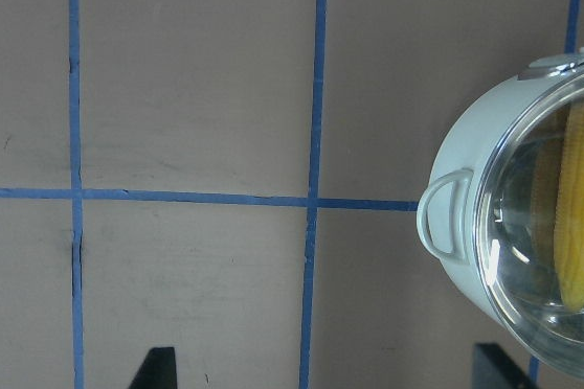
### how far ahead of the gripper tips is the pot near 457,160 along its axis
24.5cm

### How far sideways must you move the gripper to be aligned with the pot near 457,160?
right: 13.2cm

